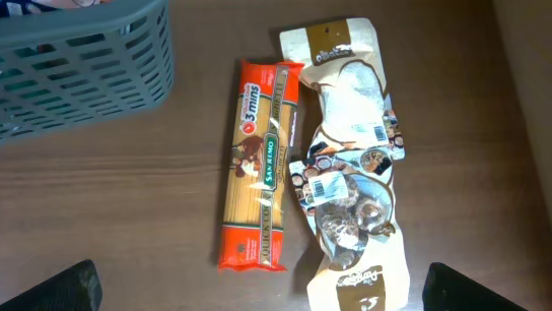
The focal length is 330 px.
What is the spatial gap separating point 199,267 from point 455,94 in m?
0.493

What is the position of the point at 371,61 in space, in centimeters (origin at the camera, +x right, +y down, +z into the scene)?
(15.1, -14.8, 52.7)

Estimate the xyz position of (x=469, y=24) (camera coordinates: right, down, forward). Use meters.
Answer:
(0.342, -0.231, 0.596)

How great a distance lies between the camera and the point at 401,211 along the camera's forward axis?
50.5 cm

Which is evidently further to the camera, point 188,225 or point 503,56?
point 503,56

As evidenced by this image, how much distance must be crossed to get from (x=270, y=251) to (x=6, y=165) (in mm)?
375

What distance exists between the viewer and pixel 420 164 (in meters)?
0.525

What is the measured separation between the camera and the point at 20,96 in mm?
298

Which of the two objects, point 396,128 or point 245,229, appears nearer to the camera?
point 245,229

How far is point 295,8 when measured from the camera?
21.53 inches

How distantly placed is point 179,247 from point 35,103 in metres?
0.243

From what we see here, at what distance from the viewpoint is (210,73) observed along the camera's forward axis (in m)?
0.500

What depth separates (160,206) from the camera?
450mm

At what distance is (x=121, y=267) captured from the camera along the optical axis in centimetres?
42.7

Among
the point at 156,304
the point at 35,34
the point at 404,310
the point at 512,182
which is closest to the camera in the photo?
the point at 35,34

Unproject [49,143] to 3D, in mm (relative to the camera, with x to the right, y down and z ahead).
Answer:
(-316, -16, 443)

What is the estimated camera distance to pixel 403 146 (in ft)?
1.667

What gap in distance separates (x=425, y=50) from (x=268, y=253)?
0.430 m

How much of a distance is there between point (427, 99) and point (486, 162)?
5.46 inches

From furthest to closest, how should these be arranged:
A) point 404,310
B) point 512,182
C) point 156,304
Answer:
point 512,182 > point 404,310 > point 156,304

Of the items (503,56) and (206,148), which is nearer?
(206,148)

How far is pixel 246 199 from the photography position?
0.435m

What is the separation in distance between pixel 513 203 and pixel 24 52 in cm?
66.0
